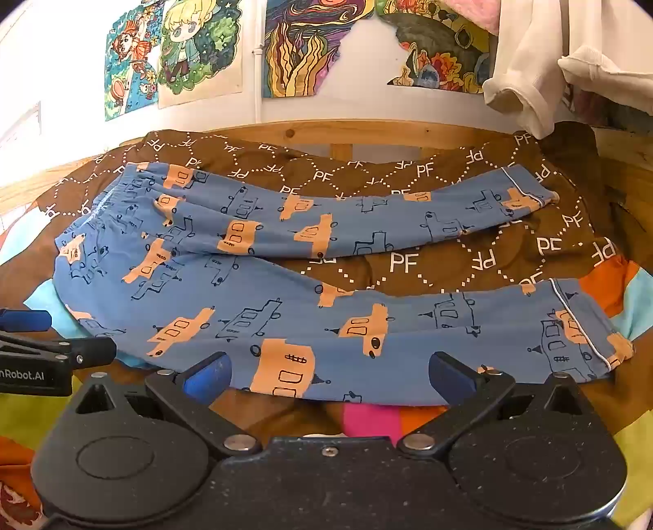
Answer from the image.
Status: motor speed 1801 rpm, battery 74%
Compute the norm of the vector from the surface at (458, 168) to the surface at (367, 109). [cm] 26 centimetres
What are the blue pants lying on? The blue pants are lying on a brown patterned blanket.
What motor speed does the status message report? 1801 rpm
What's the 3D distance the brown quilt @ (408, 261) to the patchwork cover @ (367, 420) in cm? 21 centimetres
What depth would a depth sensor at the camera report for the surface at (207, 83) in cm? 60 centimetres
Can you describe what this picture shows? A black robot gripper is in front of blue patterned pants spread on a brown blanket, with colorful drawings on the white wall behind.
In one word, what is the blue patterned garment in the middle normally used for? Wearing
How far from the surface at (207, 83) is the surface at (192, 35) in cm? 17 centimetres
